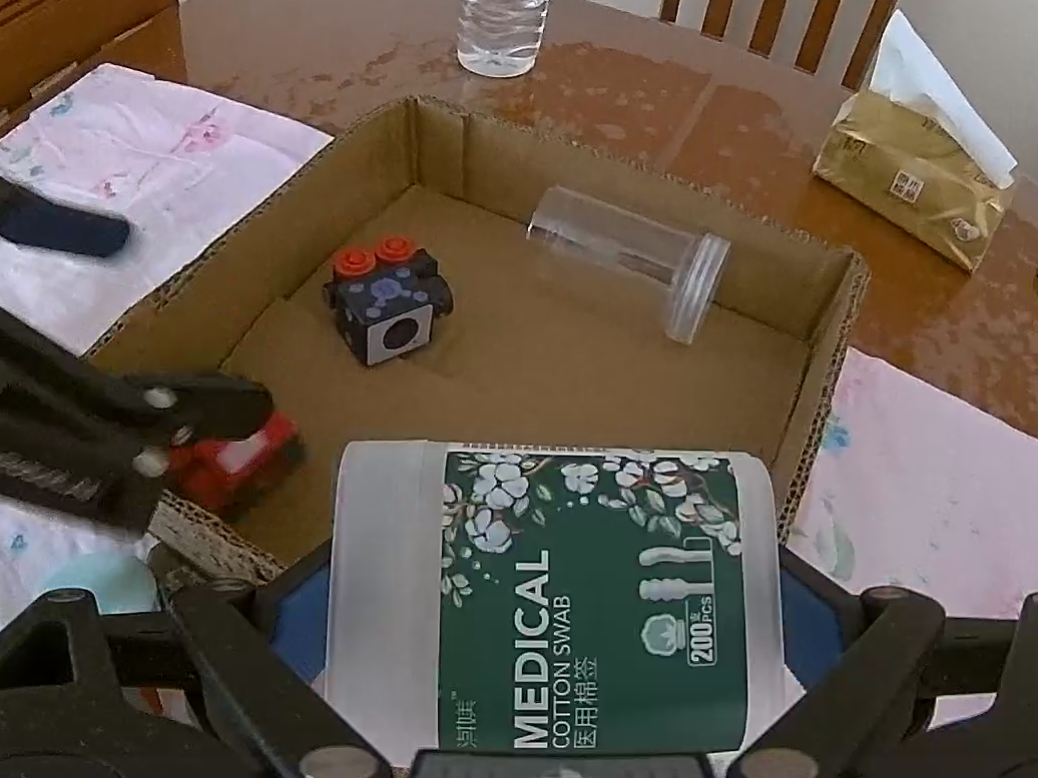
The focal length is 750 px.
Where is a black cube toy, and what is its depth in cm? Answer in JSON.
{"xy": [387, 302], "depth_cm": 30.7}
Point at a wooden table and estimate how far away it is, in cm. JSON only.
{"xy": [667, 92], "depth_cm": 52.3}
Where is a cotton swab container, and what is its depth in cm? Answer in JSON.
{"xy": [577, 593], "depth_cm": 11.3}
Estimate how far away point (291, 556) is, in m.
0.267
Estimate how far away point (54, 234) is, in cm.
21.1
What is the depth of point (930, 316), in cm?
41.4
